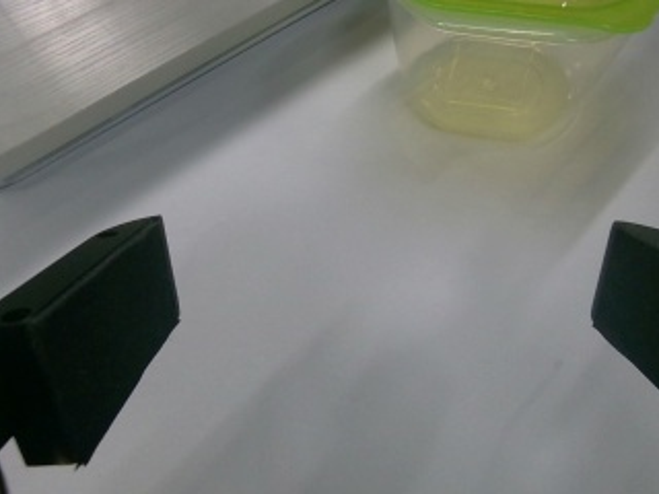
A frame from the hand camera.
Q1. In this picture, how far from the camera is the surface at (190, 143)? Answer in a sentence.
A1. The depth is 7.6 inches.

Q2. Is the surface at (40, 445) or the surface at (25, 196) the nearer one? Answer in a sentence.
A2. It's the surface at (40, 445).

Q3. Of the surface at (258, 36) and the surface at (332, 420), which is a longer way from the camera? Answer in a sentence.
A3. The more distant is the surface at (258, 36).

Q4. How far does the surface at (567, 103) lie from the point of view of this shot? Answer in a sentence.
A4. I'd say 7.3 inches.

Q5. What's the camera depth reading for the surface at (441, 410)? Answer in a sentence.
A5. The camera is 4.9 inches from the surface at (441, 410).

